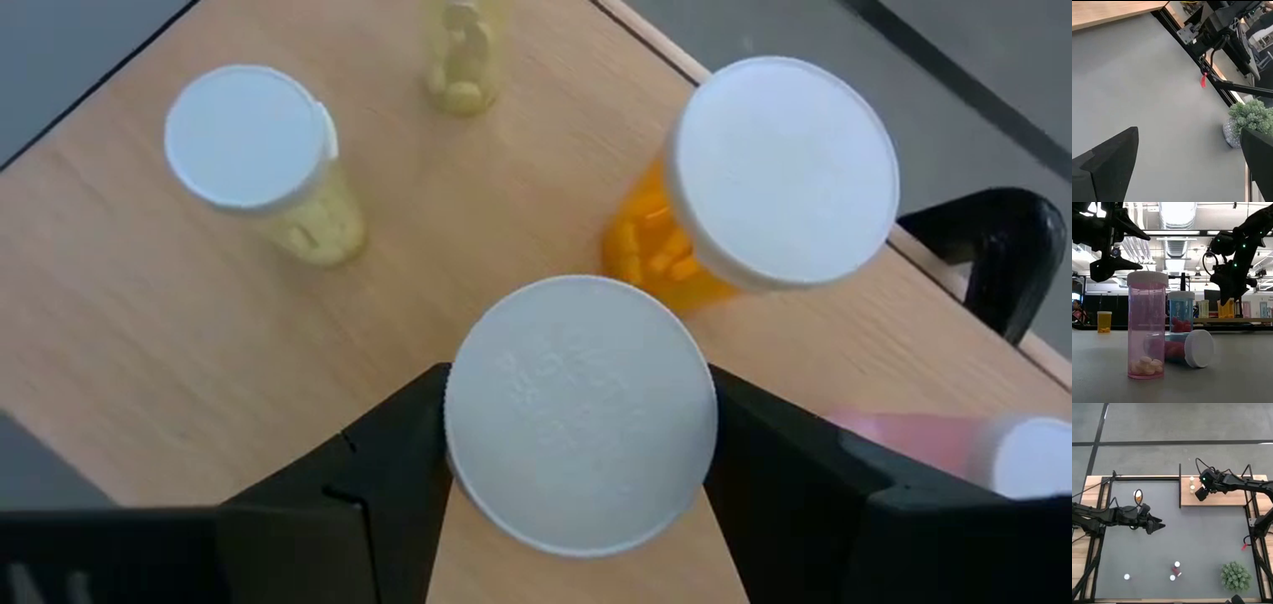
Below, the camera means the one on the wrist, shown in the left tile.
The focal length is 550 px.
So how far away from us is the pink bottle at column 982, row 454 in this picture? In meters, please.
About 0.103m
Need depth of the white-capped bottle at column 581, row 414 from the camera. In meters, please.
About 0.084m
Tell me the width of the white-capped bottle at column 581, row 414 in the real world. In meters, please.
About 0.045m
